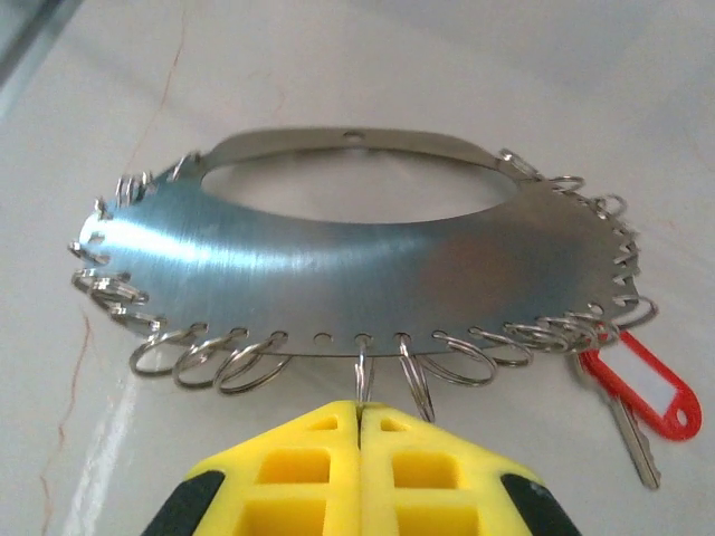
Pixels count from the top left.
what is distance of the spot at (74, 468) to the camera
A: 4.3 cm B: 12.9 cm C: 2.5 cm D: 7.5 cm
B
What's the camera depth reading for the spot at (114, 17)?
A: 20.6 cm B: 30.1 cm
A
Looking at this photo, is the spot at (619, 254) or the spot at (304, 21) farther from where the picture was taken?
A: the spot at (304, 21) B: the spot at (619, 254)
A
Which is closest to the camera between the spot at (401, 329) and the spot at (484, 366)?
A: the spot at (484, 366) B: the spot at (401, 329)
B
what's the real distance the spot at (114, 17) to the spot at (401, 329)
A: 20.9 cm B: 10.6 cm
A
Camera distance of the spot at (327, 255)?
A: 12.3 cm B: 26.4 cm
A
